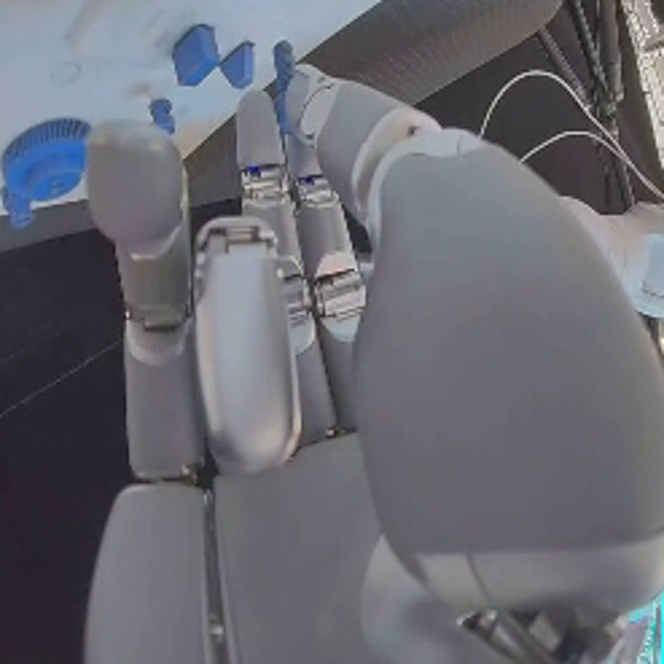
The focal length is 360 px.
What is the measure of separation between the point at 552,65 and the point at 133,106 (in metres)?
0.69

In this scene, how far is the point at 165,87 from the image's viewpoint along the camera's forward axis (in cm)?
18.9

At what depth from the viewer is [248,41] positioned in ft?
0.60

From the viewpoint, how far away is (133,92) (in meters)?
0.18

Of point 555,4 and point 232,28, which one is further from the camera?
point 555,4

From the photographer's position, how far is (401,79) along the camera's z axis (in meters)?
0.41

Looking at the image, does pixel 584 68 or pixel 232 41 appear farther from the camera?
pixel 584 68

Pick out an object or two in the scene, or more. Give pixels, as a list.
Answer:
- gear (44, 159)

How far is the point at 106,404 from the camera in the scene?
78.4 centimetres

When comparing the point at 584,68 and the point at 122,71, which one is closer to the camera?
the point at 122,71

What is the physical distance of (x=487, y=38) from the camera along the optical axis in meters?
0.40

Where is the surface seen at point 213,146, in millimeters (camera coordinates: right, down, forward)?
(-123, -141, 335)

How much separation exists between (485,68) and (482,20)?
0.894 feet

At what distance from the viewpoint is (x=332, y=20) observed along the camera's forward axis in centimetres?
20.9

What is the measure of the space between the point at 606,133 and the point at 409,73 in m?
0.41

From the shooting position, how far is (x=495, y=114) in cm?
58.0

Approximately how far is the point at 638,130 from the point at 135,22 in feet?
5.47

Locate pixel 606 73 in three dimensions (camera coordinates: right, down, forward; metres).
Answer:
(0.503, -0.361, 0.459)
